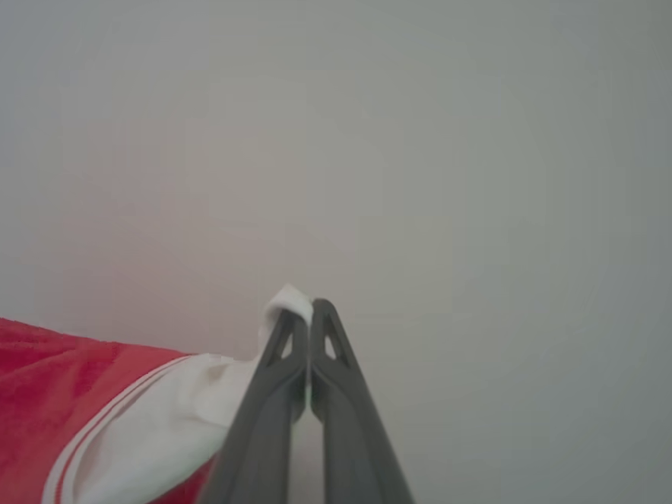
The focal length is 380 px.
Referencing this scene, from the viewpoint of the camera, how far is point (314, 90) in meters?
0.251

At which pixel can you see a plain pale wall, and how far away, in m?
(428, 124), 0.252 m

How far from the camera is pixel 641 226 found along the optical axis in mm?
261

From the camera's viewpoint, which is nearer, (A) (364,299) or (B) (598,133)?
(B) (598,133)

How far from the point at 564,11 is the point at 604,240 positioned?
0.166 meters

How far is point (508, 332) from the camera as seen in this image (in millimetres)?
303

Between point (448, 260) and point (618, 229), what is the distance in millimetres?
110

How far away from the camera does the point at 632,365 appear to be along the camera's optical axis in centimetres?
30.7

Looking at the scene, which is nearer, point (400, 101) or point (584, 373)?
point (400, 101)

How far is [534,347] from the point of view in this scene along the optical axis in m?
0.306

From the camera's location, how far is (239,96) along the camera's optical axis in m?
0.254

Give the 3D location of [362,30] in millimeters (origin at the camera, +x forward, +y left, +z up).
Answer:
(251, -18, 149)

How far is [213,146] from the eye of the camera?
26.9 cm

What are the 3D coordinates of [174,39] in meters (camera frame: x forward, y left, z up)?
(0.245, 0.110, 0.146)

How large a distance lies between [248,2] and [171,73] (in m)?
0.071

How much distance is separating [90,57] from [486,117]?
0.908ft

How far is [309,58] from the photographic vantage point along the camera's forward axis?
24.6 centimetres
